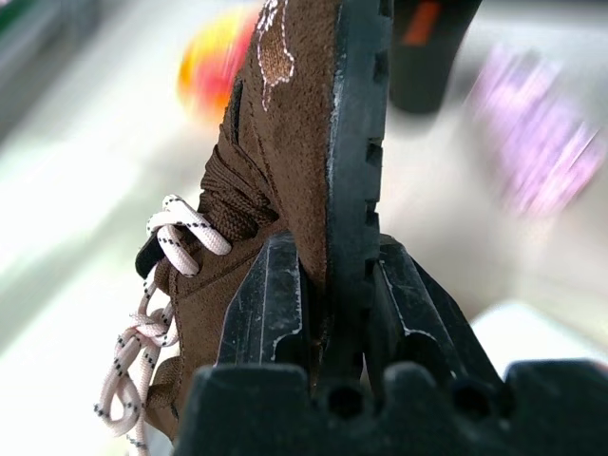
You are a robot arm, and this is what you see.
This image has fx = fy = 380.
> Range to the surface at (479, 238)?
0.285 m.
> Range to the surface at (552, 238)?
0.276 m.
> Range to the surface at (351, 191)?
0.071 m.
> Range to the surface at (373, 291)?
0.077 m.
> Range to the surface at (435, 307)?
0.067 m.
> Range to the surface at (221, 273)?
0.121 m.
